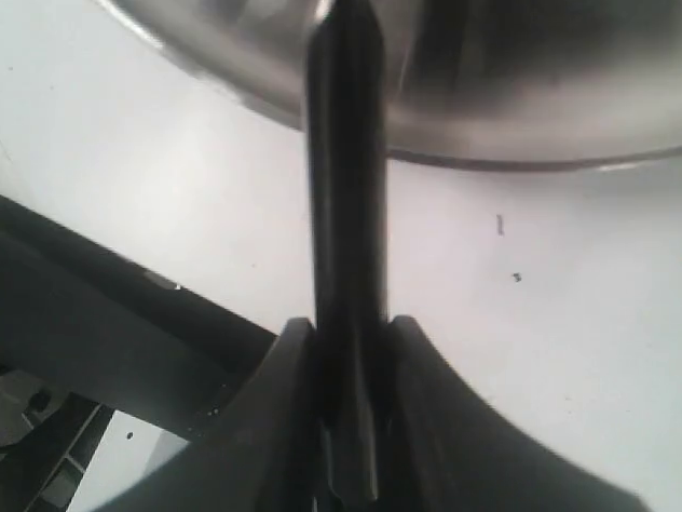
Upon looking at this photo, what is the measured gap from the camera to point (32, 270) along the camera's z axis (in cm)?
23.5

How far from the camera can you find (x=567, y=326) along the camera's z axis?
6.45 inches

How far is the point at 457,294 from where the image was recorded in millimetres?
170

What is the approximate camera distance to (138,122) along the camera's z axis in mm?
172

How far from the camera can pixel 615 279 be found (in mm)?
150

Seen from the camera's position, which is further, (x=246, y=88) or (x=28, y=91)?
(x=28, y=91)

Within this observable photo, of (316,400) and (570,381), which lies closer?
(316,400)

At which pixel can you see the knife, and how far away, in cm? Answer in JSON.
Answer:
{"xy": [343, 159], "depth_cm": 8.6}

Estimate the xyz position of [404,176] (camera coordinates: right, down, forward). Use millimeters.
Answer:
(18, -23, 152)

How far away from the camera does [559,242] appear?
149 millimetres

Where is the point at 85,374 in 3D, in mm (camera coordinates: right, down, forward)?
(-148, 68, 314)

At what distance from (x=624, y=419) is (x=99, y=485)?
1.293ft

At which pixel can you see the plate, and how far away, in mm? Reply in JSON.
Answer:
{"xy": [514, 93], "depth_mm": 126}

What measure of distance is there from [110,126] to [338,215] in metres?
0.12

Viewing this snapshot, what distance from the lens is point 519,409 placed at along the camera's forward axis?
189mm

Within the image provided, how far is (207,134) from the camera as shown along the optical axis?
165 millimetres

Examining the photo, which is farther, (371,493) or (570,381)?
(570,381)

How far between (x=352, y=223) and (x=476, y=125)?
61 mm

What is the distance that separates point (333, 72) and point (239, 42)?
2.66 inches
